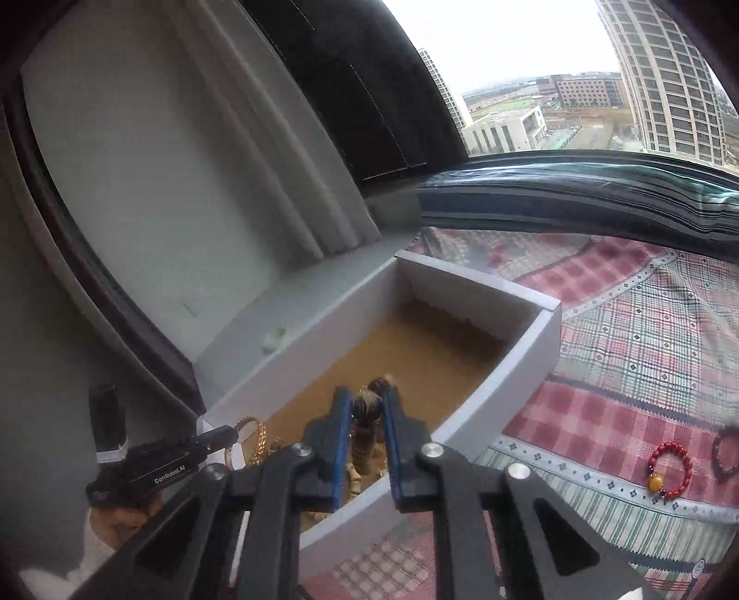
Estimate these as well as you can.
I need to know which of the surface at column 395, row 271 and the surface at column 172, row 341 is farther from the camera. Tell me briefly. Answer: Probably the surface at column 172, row 341.
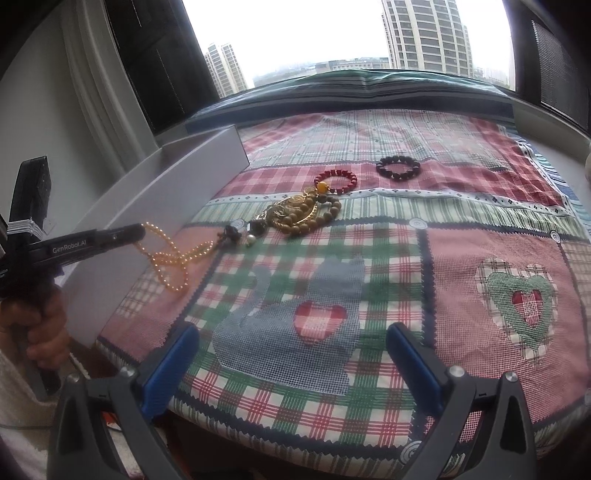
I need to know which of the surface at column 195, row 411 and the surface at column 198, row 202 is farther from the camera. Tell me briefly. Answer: Probably the surface at column 198, row 202.
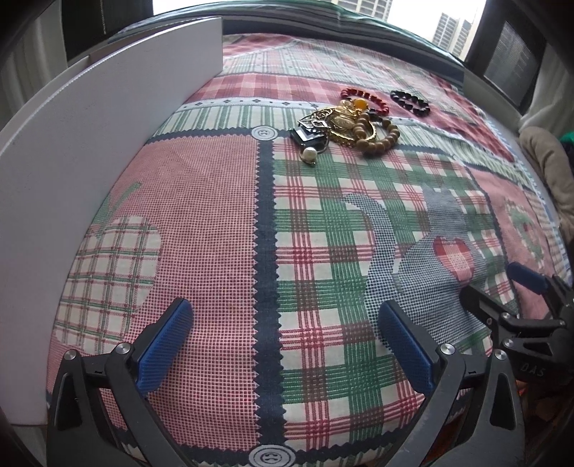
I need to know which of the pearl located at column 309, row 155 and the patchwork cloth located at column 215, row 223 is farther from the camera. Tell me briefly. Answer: Probably the pearl.
